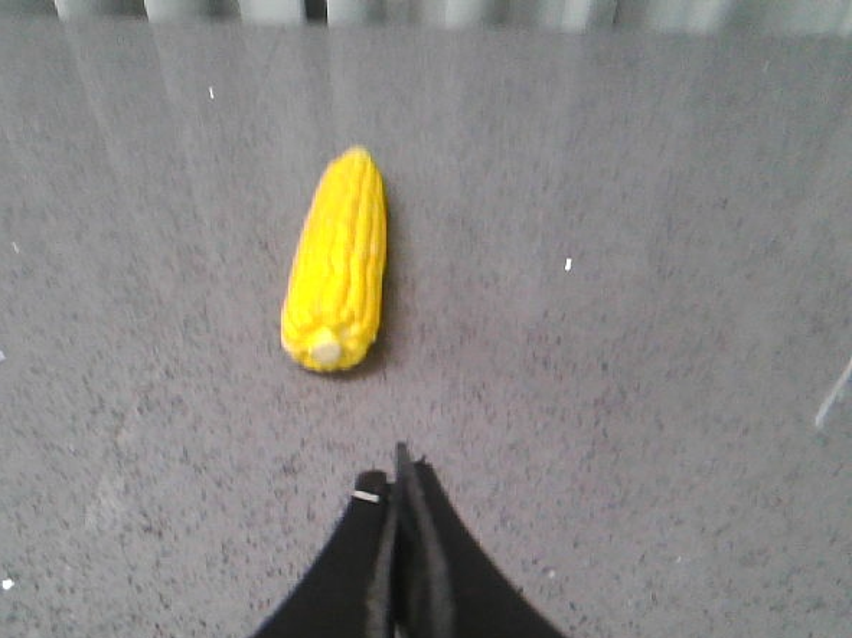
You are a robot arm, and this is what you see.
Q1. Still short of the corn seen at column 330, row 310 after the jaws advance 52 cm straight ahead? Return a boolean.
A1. False

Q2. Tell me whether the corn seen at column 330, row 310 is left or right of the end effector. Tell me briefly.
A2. Confirmed: left.

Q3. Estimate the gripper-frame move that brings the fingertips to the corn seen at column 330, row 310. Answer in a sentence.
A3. You'd move 3.1 cm left, 3.7 cm down and 21.5 cm forward.

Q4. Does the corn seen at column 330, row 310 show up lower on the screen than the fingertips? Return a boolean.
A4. False.

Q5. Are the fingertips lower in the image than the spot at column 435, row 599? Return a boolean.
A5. False.

